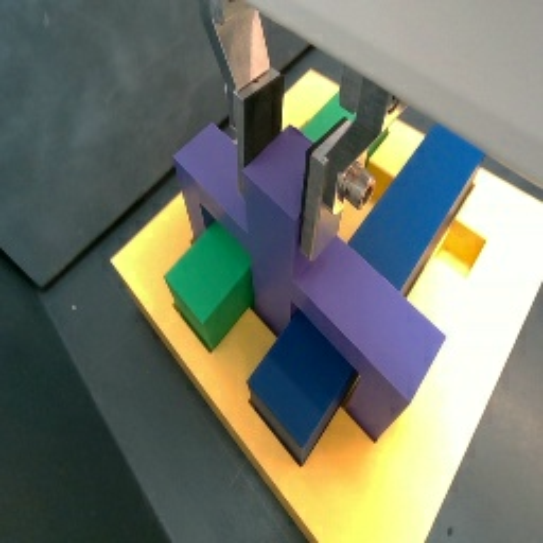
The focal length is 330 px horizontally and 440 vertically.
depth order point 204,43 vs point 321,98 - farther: point 204,43
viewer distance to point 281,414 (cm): 15.7
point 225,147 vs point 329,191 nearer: point 329,191
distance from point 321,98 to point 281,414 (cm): 23.0
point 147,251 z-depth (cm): 24.3
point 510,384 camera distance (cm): 23.3
